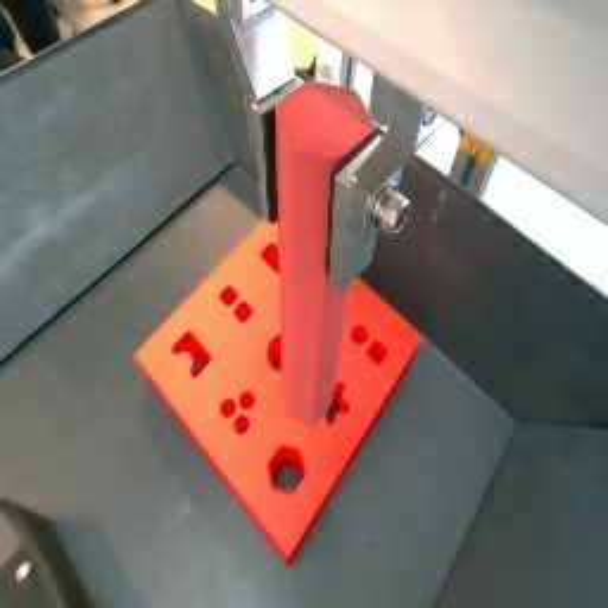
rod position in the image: <309, 309>
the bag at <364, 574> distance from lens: not found
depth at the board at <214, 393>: 39.1 cm
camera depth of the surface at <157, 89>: 54.1 cm
